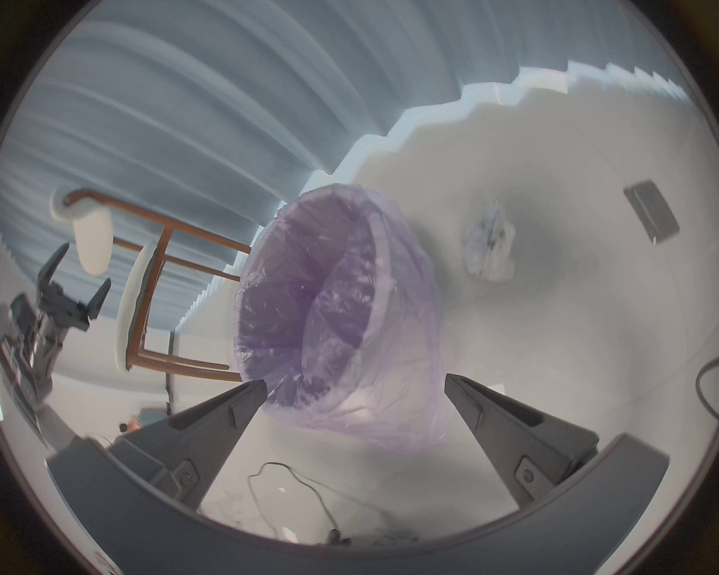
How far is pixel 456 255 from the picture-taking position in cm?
31.9

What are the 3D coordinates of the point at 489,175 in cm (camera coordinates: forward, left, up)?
(30.2, -25.5, 22.0)

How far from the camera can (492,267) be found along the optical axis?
0.813 ft

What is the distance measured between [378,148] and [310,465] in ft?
2.980

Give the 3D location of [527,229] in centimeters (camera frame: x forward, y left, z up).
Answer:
(25.0, -27.8, 9.7)

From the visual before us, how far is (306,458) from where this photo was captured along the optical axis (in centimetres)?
39.8

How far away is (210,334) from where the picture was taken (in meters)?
1.027

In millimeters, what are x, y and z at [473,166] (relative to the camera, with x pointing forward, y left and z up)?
(325, -236, 251)

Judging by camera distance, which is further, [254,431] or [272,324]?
[254,431]

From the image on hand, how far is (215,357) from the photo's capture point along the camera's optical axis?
2.961 ft

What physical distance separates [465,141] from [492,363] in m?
0.460

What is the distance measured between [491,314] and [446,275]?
0.100m

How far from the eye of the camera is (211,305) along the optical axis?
1.124 m

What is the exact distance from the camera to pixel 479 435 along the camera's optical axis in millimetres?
61

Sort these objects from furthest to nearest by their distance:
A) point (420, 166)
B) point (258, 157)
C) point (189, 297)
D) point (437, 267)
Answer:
point (189, 297) > point (258, 157) > point (420, 166) > point (437, 267)

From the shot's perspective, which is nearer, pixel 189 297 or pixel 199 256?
pixel 199 256

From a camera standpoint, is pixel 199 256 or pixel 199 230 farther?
pixel 199 256

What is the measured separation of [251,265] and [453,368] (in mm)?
339

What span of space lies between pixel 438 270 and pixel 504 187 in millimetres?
205

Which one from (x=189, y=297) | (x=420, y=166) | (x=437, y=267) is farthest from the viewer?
(x=189, y=297)

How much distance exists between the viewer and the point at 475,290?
28.7cm

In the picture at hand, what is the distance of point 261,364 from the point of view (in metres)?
0.205

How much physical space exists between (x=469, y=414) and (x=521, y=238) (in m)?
0.317
